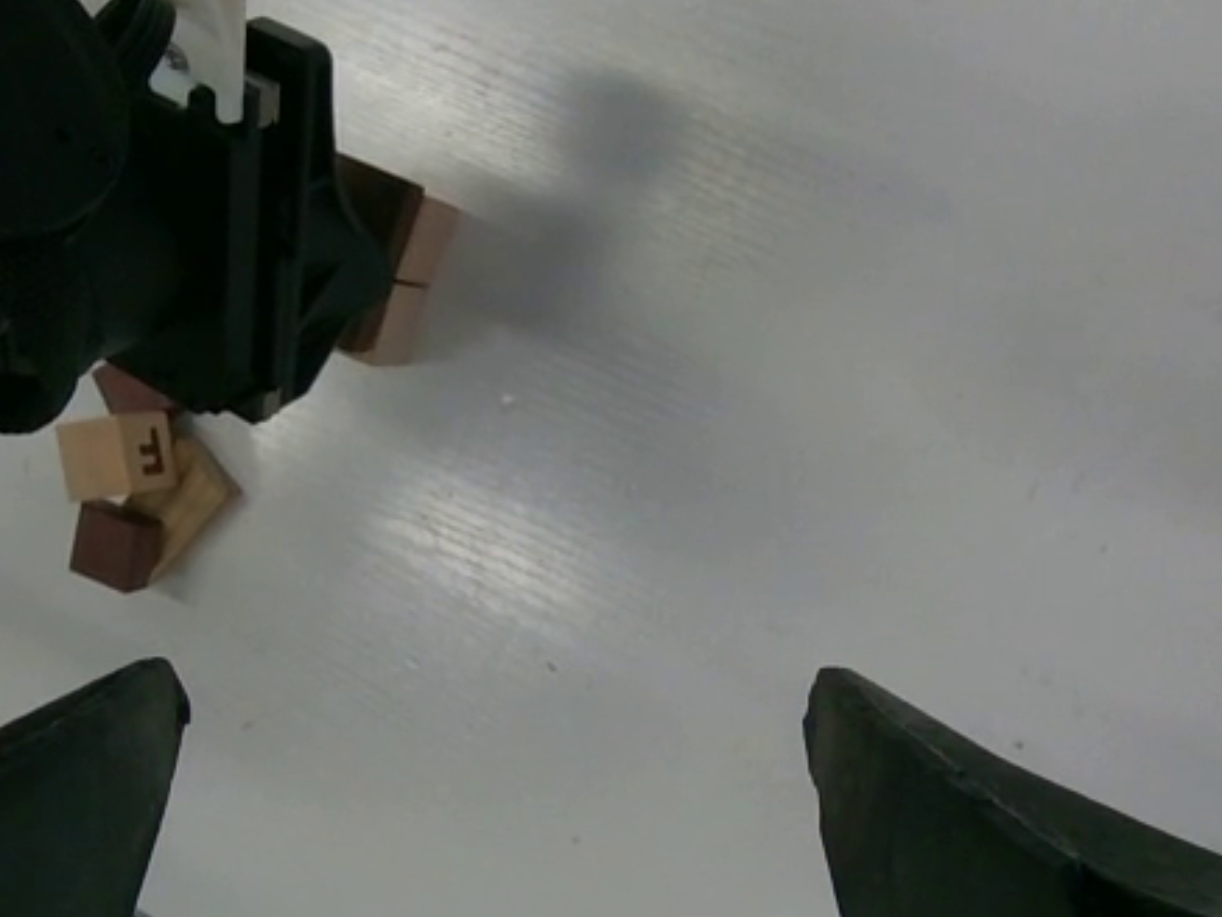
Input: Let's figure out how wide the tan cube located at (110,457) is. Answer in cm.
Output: 2.9 cm.
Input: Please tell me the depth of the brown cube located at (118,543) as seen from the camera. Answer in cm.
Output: 43.5 cm.
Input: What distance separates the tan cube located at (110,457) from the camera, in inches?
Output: 16.2 in.
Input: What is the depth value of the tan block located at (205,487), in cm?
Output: 43.5 cm.
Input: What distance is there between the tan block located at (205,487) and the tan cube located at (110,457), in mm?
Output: 39 mm.
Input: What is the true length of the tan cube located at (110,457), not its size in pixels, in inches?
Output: 1.6 in.
